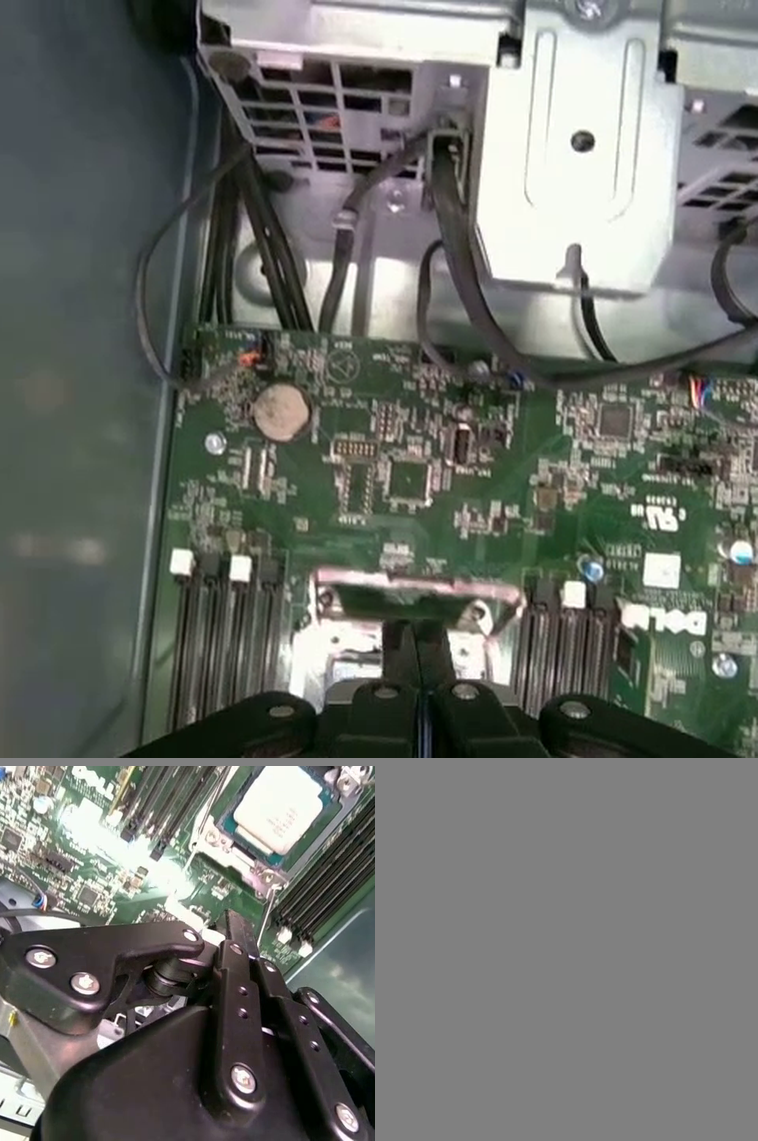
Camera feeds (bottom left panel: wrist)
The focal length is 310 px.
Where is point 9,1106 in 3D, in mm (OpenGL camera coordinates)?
(-128, -110, -231)

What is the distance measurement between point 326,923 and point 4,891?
247mm

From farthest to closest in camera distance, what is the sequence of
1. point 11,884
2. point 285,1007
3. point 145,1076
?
point 11,884
point 285,1007
point 145,1076

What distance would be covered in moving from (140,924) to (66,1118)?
0.07 meters

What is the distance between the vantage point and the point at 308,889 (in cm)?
21.4

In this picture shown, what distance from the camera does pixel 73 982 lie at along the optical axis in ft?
0.24

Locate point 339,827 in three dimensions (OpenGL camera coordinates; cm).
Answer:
(9.8, 8.1, -19.1)

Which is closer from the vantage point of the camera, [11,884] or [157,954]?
[157,954]

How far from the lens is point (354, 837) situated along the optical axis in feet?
0.63

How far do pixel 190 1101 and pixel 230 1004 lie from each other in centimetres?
3.1

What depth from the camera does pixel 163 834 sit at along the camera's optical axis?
0.20 meters

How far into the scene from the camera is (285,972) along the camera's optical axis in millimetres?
254

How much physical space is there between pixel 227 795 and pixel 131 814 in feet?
0.19

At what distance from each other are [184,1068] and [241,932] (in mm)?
95

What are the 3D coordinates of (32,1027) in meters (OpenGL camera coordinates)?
(-0.035, -0.017, -0.072)

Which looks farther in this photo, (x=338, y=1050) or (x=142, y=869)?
(x=142, y=869)

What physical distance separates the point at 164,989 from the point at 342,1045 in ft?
0.22

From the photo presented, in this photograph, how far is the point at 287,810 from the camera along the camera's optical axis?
182 millimetres

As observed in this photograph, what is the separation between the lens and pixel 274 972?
0.13 meters

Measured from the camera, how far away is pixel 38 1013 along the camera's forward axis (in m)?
0.07

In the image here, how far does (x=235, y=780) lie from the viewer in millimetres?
181

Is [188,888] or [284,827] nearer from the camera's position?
[284,827]

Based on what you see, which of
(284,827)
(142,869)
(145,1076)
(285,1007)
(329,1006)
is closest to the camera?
(145,1076)
